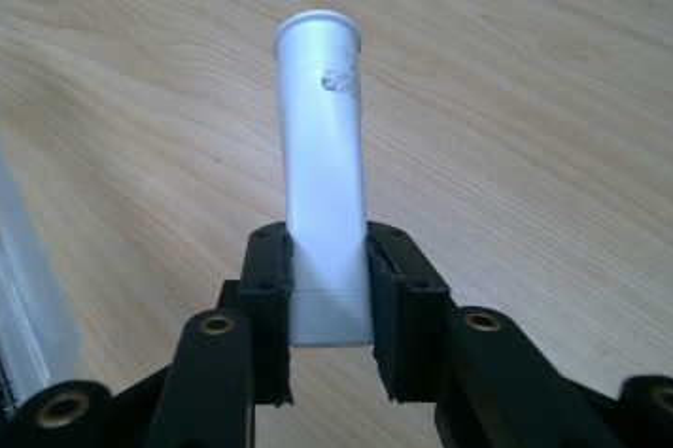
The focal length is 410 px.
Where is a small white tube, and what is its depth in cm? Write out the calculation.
Location: (327, 133)
Edges: (286, 179), (361, 176)
Size in pixels = sqrt((361 - 286)^2 + (179 - 176)^2) = 75 px
True size: about 1.9 cm
Depth = focal length * true size / size in pixels = 410 * 1.9 / 75 = 10.4 cm
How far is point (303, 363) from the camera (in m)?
0.167
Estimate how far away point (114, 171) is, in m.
0.214
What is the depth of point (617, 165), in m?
0.200
